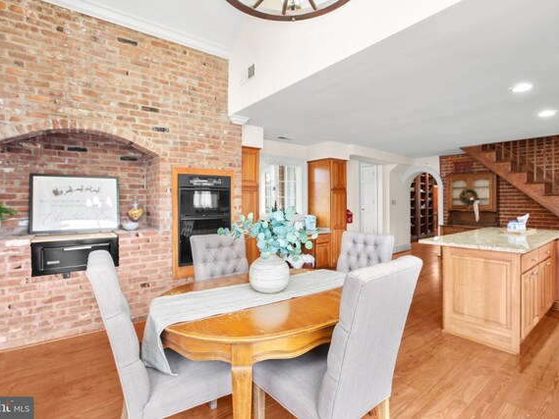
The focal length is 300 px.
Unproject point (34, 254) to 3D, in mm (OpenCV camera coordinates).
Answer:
(-2197, 405, 2686)

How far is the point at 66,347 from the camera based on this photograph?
2.66 metres

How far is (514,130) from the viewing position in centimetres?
459

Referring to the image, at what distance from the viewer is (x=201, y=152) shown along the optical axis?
3.60 metres

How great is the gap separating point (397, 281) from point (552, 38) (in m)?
2.17

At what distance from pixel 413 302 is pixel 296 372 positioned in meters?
2.82

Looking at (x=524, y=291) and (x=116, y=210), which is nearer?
(x=524, y=291)

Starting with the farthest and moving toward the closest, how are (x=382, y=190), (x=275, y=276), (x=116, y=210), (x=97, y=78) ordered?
(x=382, y=190), (x=116, y=210), (x=97, y=78), (x=275, y=276)

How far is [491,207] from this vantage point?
6.35 meters

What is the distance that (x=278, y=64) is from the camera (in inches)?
118

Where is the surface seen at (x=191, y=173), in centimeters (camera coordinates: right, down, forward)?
(-104, -43, 352)

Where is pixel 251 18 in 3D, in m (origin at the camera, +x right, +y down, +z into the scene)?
(-0.30, -2.10, 3.27)

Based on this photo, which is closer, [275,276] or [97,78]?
[275,276]

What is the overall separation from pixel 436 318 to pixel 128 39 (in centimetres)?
441

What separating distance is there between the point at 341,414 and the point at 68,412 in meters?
1.71

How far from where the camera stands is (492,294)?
8.68 ft

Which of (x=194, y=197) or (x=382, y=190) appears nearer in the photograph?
(x=194, y=197)

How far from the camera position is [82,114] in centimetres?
286

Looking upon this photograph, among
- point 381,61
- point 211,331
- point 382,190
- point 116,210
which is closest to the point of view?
point 211,331

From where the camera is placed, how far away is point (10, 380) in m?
2.17

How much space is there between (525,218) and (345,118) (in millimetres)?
2457

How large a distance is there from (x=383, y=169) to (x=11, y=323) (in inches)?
277

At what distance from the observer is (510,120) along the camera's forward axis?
13.3 ft
